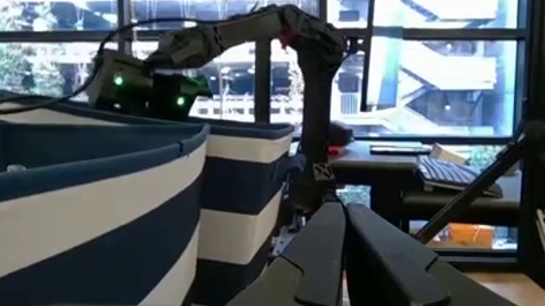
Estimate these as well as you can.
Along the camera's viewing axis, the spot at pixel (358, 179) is 109 centimetres out.
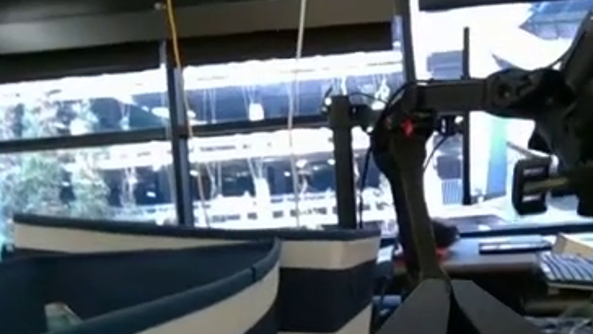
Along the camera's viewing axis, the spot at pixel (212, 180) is 312 centimetres out.
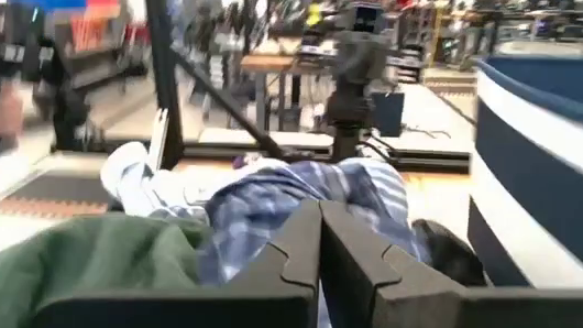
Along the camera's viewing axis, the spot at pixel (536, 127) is 28 centimetres out.
